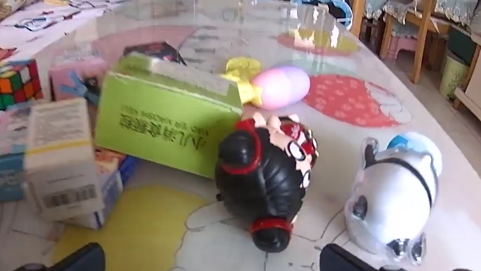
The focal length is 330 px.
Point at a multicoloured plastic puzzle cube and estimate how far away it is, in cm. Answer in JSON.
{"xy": [12, 83], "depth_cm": 24.4}
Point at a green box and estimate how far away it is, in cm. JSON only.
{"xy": [167, 113], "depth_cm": 17.9}
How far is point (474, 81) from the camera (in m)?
1.142
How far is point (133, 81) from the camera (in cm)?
16.9
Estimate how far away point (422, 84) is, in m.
1.537
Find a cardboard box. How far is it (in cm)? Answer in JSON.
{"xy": [61, 177], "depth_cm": 13.7}
